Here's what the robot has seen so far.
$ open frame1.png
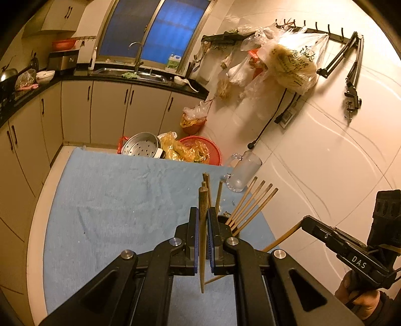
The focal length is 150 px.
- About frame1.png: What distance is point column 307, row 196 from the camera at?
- The depth is 48.8 cm.
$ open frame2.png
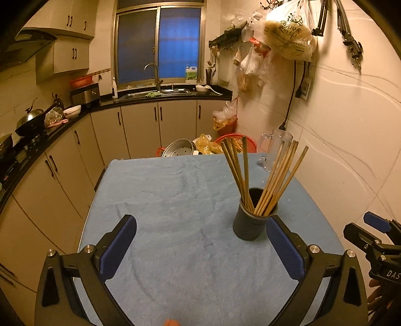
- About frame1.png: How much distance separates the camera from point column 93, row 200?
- It's 32.5 cm away.
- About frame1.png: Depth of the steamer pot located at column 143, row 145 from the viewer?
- Roughly 85.5 cm from the viewpoint.
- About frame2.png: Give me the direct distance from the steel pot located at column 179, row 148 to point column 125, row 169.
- Somewhere around 50.0 cm.
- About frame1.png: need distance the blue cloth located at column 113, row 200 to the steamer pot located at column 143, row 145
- Around 56.2 cm.
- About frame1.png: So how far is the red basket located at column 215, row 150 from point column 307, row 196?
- Close to 63.7 cm.
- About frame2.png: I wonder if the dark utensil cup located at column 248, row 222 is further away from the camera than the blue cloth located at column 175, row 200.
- No.
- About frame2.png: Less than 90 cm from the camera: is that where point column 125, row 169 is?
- Yes.
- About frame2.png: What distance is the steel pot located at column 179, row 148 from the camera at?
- It's about 95.7 cm away.
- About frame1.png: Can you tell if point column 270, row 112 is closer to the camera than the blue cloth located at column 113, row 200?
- No.
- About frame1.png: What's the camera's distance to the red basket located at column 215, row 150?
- Roughly 98.6 cm from the viewpoint.
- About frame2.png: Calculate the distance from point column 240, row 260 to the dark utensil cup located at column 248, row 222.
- ~8.9 cm
